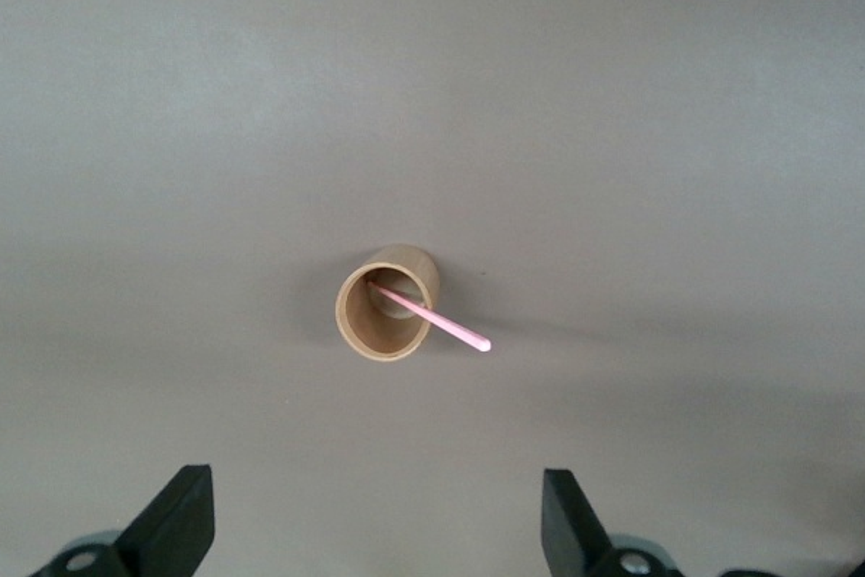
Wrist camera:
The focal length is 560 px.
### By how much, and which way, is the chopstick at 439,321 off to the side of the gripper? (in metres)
right by 0.03 m

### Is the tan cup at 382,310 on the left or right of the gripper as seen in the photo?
left

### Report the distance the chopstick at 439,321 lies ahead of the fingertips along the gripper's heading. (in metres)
0.27 m

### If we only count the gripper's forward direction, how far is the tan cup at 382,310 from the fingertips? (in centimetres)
41 cm

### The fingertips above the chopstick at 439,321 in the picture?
no

